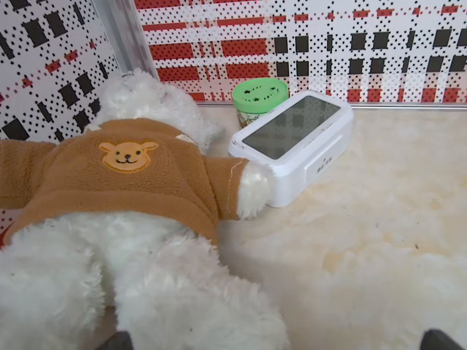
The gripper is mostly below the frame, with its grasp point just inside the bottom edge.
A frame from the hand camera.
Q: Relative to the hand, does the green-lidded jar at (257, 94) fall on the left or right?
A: Left.
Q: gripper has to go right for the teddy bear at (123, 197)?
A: No.
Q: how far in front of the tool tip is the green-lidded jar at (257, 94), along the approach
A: 32.4 centimeters.
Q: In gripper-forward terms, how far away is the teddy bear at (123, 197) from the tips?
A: 11.2 centimeters.
